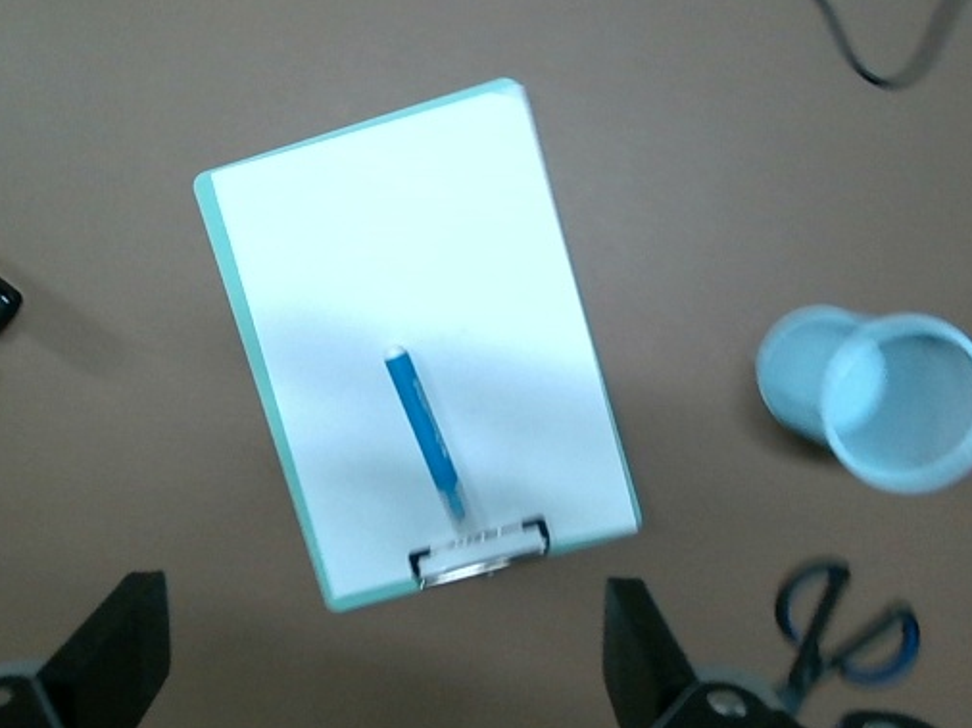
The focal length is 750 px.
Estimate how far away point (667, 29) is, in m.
0.47
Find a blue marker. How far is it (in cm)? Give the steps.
Position in the image: (402, 369)
Endpoints: (393, 348), (462, 521)
Apparent span = √((462 - 393)² + (521 - 348)²) = 186 px
Real span ≈ 12.6 cm
Depth = focal length × real span / apparent span = 750 × 12.6 / 186 = 50.8 cm
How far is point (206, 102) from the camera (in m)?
0.49
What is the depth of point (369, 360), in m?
0.49
